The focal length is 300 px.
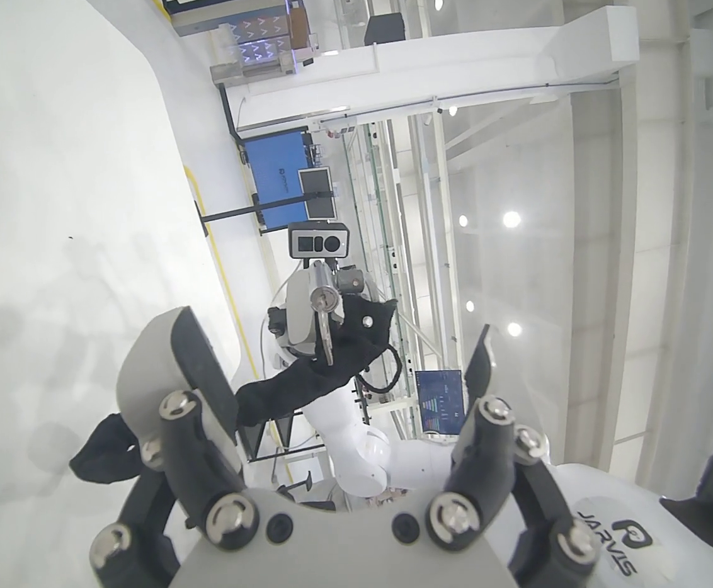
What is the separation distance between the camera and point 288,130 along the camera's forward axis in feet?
12.936

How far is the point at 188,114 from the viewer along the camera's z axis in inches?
103.79

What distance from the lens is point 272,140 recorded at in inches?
153.87

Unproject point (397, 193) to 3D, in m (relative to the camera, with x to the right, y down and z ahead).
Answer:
(0.711, -1.754, 5.400)

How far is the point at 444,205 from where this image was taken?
4987 millimetres

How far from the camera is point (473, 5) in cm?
390.9

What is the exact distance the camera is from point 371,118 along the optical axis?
3954mm

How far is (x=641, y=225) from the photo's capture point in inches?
143.33

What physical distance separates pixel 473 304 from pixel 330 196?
3.864 metres

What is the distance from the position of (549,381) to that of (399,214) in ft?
11.894

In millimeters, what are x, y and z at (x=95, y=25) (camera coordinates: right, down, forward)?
(-337, -351, 357)

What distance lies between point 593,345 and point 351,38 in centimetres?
540.7

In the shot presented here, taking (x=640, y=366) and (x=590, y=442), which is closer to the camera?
(x=640, y=366)

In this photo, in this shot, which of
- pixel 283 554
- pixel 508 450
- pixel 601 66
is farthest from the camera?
pixel 601 66

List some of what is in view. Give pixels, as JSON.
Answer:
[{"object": "key", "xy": [326, 340]}, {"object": "keyhole", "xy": [323, 297]}]

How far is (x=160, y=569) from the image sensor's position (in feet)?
0.189

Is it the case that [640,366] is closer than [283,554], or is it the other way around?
[283,554]

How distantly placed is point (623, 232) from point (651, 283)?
75.1 cm
